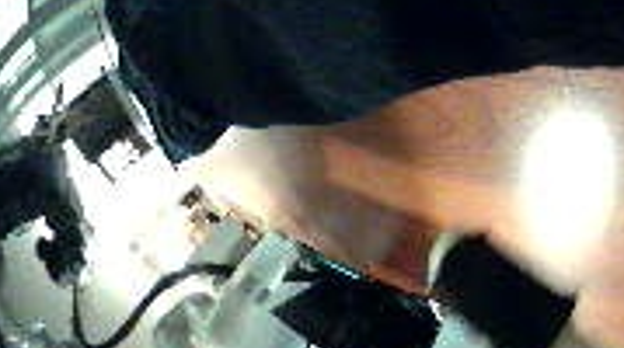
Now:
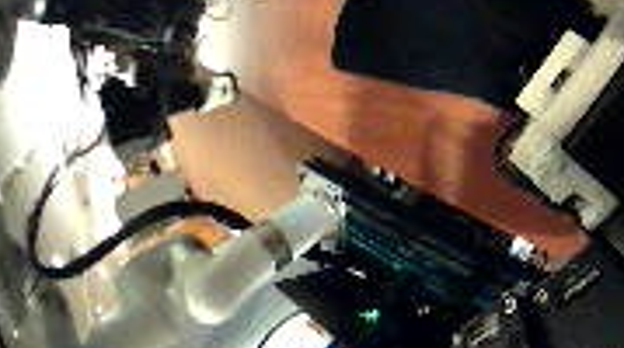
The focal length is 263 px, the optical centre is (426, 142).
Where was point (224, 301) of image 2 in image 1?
[230, 336]
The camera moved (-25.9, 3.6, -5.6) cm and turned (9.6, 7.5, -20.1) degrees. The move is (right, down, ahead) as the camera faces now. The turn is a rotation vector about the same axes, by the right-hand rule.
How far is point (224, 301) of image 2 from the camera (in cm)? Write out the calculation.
Match in image 1: (230, 336)
Lens distortion: too large to triangulate
Depth ≈ 29.6 cm
